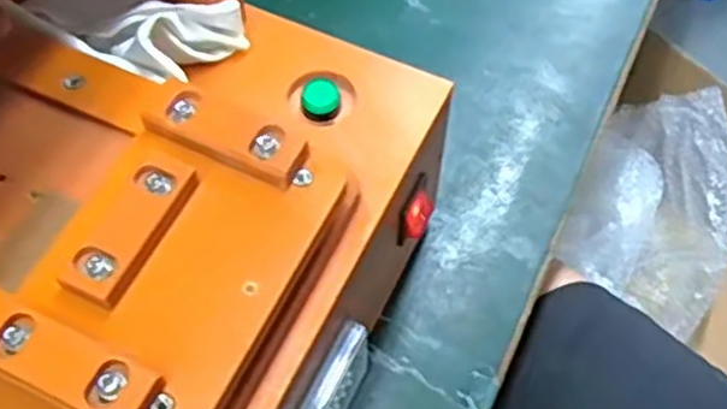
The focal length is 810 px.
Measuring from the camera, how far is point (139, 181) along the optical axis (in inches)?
11.11

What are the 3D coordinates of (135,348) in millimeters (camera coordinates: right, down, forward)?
(-71, 45, 255)

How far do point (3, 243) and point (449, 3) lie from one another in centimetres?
34.8

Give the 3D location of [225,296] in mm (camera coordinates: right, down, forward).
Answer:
(-46, 31, 271)

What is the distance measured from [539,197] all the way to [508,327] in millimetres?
83

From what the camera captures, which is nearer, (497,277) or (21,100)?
(21,100)

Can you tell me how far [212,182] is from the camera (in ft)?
0.940

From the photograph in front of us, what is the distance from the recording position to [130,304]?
26.3 centimetres

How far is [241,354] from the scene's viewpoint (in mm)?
267

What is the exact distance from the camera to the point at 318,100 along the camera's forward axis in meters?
0.349

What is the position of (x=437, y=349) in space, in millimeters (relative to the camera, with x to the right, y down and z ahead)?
(39, 76, 421)

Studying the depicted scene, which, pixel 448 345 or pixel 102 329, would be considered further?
pixel 448 345

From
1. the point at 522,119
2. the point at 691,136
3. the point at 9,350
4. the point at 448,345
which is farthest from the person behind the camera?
the point at 691,136

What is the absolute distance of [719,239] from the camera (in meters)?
0.869

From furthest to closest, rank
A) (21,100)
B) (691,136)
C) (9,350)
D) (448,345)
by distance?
(691,136)
(448,345)
(21,100)
(9,350)

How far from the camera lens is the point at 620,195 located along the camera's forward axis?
91.0 cm

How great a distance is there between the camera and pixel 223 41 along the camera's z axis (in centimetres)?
35.5

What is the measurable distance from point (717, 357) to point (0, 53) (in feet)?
2.964

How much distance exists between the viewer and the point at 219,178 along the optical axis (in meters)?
0.288

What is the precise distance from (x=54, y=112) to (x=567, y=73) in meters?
0.322

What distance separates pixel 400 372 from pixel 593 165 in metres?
0.627

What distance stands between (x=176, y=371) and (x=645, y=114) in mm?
871

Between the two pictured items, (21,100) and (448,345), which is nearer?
(21,100)
